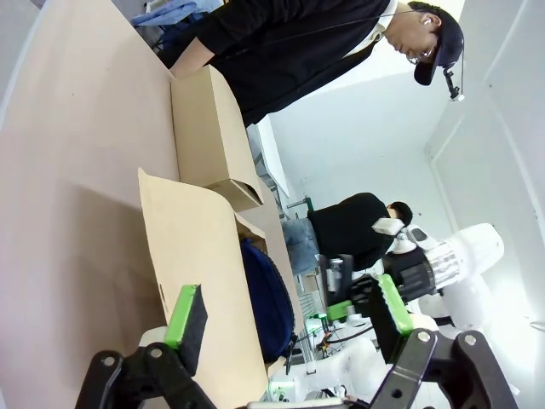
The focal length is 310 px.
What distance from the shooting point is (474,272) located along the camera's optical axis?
1.491ft

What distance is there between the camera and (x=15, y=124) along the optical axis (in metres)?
0.19

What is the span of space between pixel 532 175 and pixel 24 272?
10.906 ft

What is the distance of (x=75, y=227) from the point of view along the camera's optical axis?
24.5 cm

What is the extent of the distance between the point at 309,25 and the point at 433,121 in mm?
3431

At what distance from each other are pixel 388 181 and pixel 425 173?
0.59m

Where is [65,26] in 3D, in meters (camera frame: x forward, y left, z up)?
(0.259, 0.243, 0.214)

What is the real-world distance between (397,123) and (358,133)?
502 millimetres

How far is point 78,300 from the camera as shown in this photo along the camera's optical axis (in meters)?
0.22

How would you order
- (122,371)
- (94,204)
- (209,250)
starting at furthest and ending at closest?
(209,250), (94,204), (122,371)

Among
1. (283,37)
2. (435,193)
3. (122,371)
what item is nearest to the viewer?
(122,371)

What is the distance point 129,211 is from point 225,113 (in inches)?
10.74

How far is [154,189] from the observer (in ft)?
0.89

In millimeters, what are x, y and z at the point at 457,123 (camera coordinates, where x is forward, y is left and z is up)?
(3191, -2254, 1042)

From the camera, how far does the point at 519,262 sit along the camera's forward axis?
8.234 feet

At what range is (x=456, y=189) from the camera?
3.55 m

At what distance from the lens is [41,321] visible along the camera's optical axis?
177 mm

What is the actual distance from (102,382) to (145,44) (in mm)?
544

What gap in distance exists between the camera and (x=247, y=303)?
0.39 metres

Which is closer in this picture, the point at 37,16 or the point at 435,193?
the point at 37,16

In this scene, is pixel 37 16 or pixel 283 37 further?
pixel 283 37

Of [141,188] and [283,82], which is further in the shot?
[283,82]

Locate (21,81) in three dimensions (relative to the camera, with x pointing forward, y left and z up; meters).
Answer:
(0.196, 0.227, 0.116)
